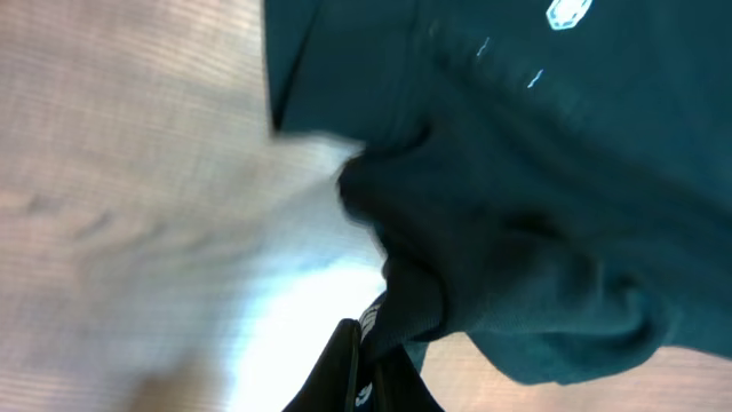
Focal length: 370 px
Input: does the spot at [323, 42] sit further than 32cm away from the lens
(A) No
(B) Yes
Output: A
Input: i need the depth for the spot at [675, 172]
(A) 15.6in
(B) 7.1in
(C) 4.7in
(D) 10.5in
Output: D
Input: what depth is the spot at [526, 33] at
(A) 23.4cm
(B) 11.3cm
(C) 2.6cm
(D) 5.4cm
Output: A
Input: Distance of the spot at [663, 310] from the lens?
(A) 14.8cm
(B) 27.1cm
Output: B
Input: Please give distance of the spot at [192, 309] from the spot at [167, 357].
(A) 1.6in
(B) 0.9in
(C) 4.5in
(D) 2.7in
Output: A
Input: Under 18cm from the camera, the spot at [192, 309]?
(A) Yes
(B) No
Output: B
